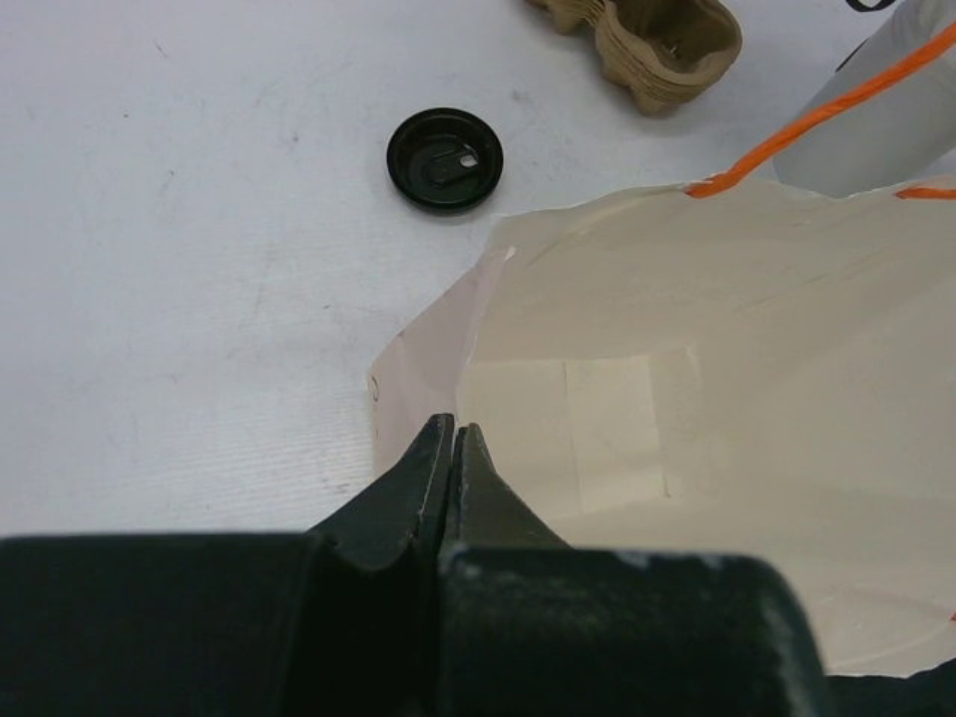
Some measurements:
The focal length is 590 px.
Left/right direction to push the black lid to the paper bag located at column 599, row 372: right.
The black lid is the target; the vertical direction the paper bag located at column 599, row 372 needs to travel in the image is up.
